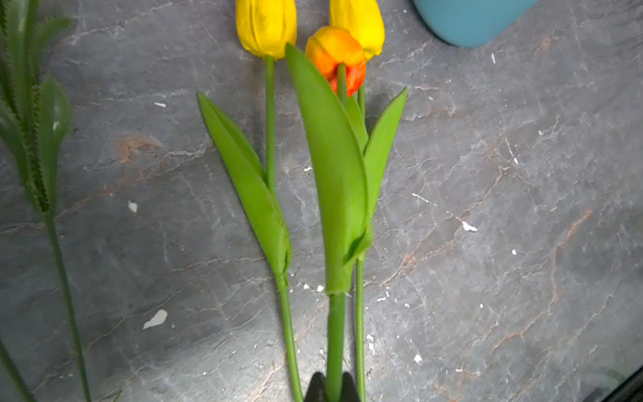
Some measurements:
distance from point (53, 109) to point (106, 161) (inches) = 1.2
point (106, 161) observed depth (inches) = 6.0
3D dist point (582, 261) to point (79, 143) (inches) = 16.1
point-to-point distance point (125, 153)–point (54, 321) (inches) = 3.1
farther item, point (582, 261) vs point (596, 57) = point (596, 57)
